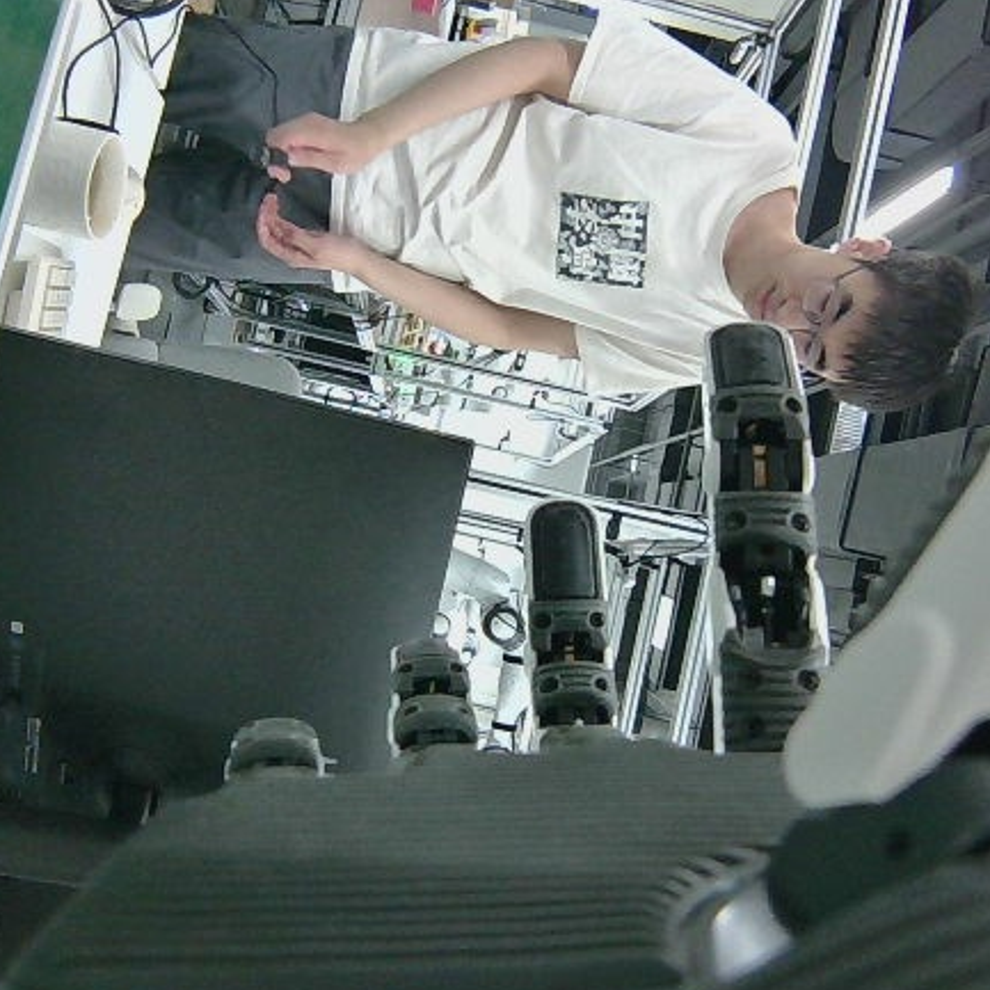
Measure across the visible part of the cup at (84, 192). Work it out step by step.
Real size ≈ 8.3 cm
Edge pixels: (75, 233), (99, 128)
Apparent size = √((99 − 75)² + (233 − 128)²) = 108 px
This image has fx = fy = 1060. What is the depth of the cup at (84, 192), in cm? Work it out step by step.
Depth = focal length × real size ÷ apparent size = 1060 × 8.3 ÷ 108 = 81.5 cm
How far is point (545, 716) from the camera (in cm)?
24.1
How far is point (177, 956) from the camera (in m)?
0.084
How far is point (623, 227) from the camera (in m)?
1.557
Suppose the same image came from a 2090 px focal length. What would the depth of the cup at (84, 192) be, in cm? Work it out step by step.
Depth = focal length × real size ÷ apparent size = 2090 × 8.3 ÷ 108 = 160.6 cm
